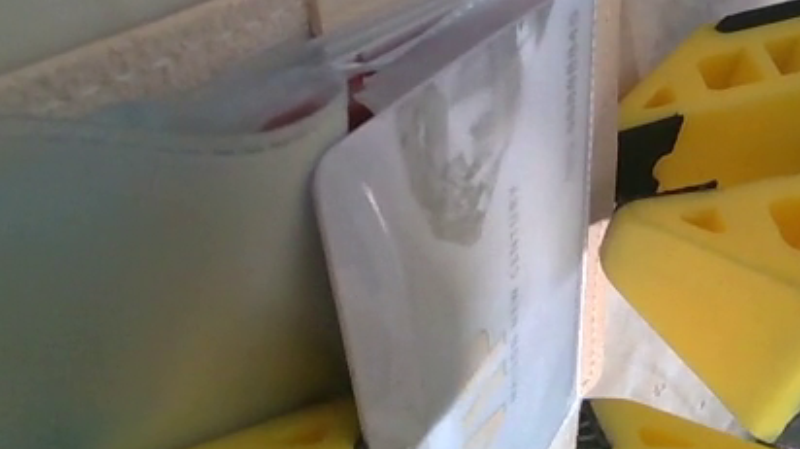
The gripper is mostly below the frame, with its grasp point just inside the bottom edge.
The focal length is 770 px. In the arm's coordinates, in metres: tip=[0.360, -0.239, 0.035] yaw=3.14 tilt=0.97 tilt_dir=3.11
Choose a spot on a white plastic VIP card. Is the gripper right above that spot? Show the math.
White plastic VIP card: at (453, 205)
Where the gripper would land: (442, 411)
Error right in the picture ≈ 0.005 m
Error up in the picture ≈ 0.028 m
Picture right, in the arm's axes = (cos(yaw), sin(yaw)) = (cos(3.14), sin(3.14)) = (-1.000, 0.002)
Picture up, in the arm's axes = (-sin(yaw), cos(yaw)) = (-0.002, -1.000)
Move = error right · picture right + error up · picture up = 0.005 · (-1.000, 0.002) + 0.028 · (-0.002, -1.000) = (-0.005, -0.028) m
Goal = tip + move = (0.360, -0.239) + (-0.005, -0.028) = (0.355, -0.267) m
Distance to move = √((-0.005)² + (-0.028)²) = 0.028 m
Lined up (within 0.02 m)? 0.028 ≥ 0.02, so no
